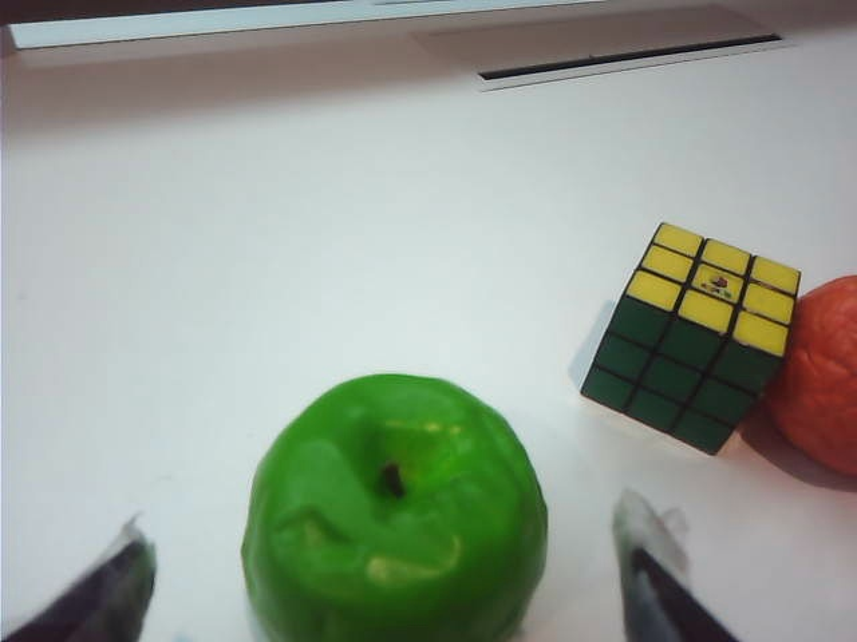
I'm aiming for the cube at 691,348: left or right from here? right
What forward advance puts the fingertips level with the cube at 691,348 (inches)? 5 in
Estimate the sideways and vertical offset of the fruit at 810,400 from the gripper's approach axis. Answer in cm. right 14 cm, down 5 cm
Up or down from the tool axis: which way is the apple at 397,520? down
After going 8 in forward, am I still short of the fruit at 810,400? no
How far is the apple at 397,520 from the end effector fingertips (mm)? 40 mm
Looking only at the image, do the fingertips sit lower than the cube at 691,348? yes
